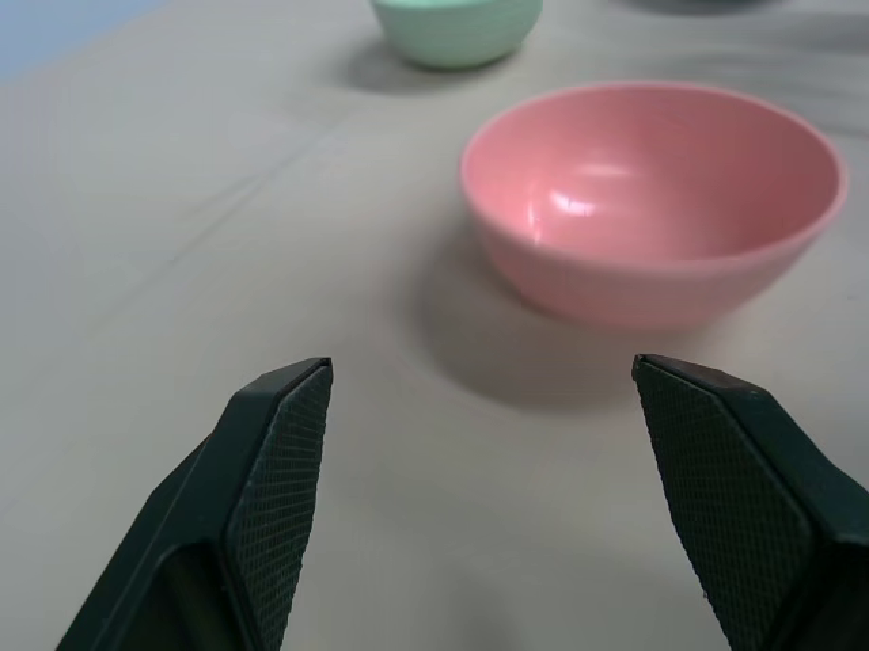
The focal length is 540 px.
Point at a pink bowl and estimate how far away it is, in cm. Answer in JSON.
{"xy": [651, 194], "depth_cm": 24.5}
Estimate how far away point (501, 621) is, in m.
0.134
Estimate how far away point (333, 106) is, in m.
0.369
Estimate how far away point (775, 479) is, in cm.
6.2
